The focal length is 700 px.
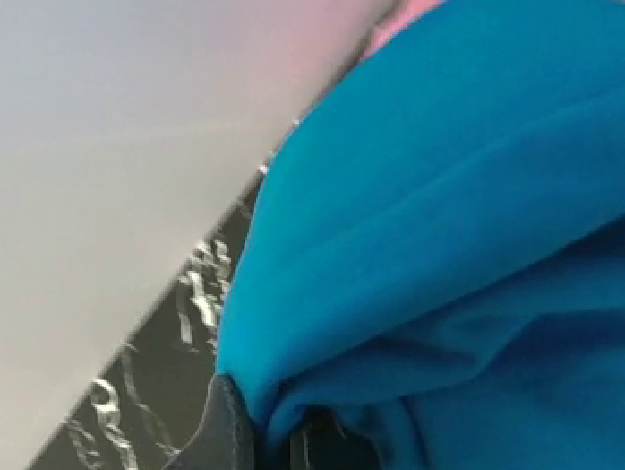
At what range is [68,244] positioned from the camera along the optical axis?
14.03 inches

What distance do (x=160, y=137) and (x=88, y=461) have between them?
286 millimetres

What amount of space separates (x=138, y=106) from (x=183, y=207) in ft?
0.29

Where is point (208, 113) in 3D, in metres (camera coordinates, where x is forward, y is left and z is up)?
(0.338, 0.050, 0.057)

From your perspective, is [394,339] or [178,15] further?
[178,15]

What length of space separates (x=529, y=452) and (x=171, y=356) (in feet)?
1.04

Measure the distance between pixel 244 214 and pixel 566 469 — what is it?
27.0 cm

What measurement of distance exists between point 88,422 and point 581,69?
44.6 cm

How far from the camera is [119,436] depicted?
47.7cm

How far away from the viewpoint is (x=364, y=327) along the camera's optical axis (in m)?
0.12

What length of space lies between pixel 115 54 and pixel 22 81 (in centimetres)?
3.7

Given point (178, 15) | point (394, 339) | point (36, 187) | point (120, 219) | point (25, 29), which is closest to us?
point (394, 339)

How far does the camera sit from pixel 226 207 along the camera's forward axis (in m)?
0.41

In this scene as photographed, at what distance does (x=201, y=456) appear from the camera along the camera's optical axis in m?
0.10

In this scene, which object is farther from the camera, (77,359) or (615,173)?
(77,359)

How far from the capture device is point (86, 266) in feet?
1.25

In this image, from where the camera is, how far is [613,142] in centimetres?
14.0

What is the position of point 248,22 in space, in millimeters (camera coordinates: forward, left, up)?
(305, 28, 89)

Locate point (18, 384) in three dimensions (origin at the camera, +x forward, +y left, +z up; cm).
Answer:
(44.3, 19.2, -9.8)

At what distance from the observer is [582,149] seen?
0.457 feet

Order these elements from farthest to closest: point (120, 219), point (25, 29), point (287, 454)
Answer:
point (120, 219)
point (25, 29)
point (287, 454)

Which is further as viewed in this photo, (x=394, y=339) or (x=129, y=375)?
(x=129, y=375)

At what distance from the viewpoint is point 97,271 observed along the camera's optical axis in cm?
39.0
